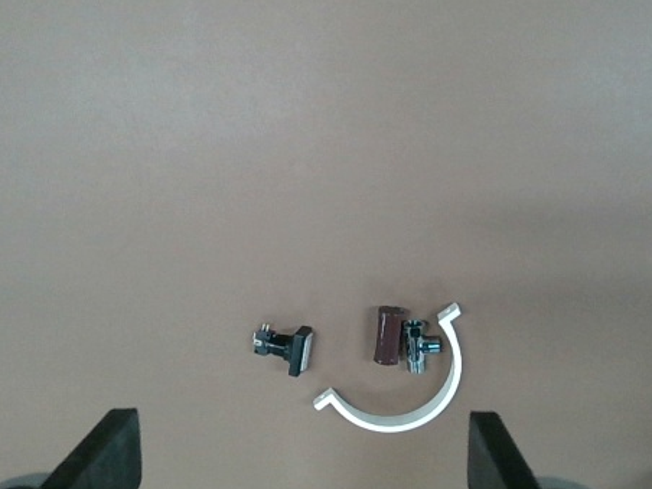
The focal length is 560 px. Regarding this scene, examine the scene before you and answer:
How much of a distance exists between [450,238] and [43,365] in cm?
50.5

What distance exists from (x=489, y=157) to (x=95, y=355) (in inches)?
20.07

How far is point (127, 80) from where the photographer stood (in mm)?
611

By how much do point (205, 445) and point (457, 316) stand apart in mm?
340

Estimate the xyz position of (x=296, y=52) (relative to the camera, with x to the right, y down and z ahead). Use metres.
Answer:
(-0.031, -0.205, 0.592)

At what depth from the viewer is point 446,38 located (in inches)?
22.78

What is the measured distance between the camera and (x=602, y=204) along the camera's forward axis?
598 millimetres

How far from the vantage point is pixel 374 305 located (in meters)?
0.64

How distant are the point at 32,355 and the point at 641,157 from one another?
0.73 meters

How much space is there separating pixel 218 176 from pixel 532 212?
0.35 m

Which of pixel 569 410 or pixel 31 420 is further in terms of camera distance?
pixel 31 420

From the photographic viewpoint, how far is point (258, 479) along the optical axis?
687mm

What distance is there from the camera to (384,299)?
63.5 cm

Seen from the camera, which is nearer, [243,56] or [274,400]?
[243,56]

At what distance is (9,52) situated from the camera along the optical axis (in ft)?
2.02

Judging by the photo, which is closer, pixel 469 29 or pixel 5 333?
pixel 469 29

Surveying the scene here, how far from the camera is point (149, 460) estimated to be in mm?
693

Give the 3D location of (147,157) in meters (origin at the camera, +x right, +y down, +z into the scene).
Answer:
(-0.198, -0.097, 0.625)

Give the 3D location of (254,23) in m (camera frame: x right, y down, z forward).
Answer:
(-0.076, -0.235, 0.590)

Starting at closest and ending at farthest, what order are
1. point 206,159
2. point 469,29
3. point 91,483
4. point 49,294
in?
point 91,483 → point 469,29 → point 206,159 → point 49,294

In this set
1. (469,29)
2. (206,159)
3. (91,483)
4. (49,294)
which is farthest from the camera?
(49,294)

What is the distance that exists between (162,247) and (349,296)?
0.725ft

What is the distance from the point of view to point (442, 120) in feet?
1.95
